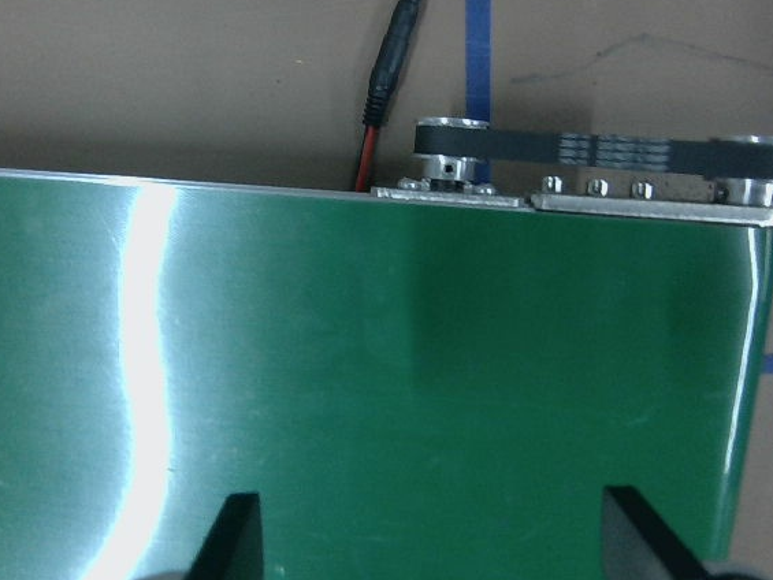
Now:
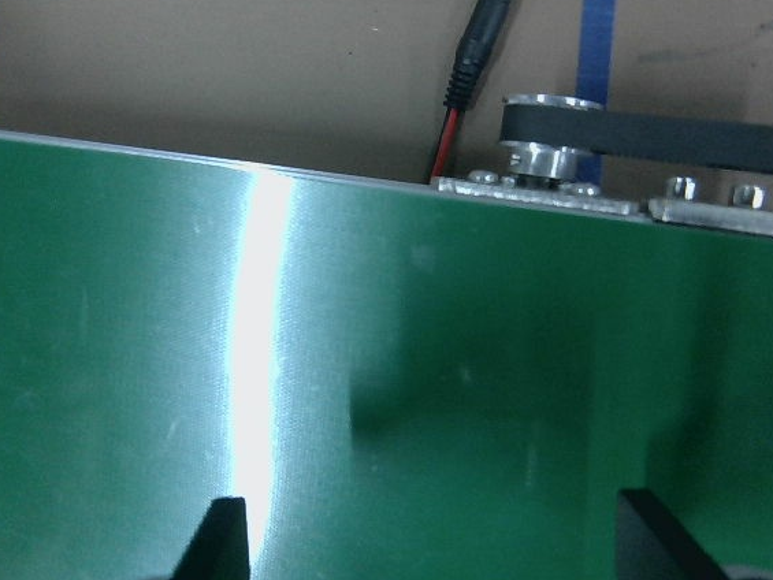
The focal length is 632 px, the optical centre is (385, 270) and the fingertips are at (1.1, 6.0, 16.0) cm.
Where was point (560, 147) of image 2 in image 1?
[461, 157]
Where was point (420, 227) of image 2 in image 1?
[366, 229]
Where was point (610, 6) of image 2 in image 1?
[487, 40]
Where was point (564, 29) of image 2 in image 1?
[452, 59]
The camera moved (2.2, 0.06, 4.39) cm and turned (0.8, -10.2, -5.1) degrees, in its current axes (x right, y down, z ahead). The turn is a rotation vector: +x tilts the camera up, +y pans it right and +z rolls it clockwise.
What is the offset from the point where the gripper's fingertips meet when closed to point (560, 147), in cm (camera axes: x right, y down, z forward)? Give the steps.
In image 1: (461, 157)
Lens distortion: small
Corrected for the turn = (461, 157) rotated by (-0.8, 10.2, 5.1) degrees = (588, 174)
Disparity in x = 588 - 560 = 28 px
Pixels from centre = 588 - 385 = 203 px
Depth = (focal length * move right - pixels from centre * move ahead) / disparity = (632 * 2.2 - 203 * 4.39) / 28 = (1390.4 - 891.17) / 28 = 499.23 / 28 = 17.8 cm
Right of the camera = (x - centre x) * depth / focal length = (560 - 385) * 17.8 / 632 = 4.9 cm
Down from the camera = (y - centre y) * depth / focal length = (147 - 270) * 17.8 / 632 = -3.5 cm
Offset = (right, down, depth) - fingertips = (4.9, -3.5, 17.8) - (1.1, 6.0, 16.0) = (3.8, -9.5, 1.8) cm
Between the fingers? no
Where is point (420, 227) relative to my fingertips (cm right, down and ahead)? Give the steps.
In image 1: (366, 229)
Lens distortion: small
Corrected for the turn = (366, 229) rotated by (-0.8, 10.2, 5.1) degrees = (482, 241)
Disparity in x = 482 - 420 = 62 px
Pixels from centre = 482 - 385 = 97 px
Depth = (focal length * move right - pixels from centre * move ahead) / disparity = (632 * 2.2 - 97 * 4.39) / 62 = (1390.4 - 425.83) / 62 = 964.57 / 62 = 15.6 cm
Right of the camera = (x - centre x) * depth / focal length = (420 - 385) * 15.6 / 632 = 0.9 cm
Down from the camera = (y - centre y) * depth / focal length = (227 - 270) * 15.6 / 632 = -1.1 cm
Offset = (right, down, depth) - fingertips = (0.9, -1.1, 15.6) - (1.1, 6.0, 16.0) = (-0.2, -7.1, -0.4) cm
Between the fingers? no
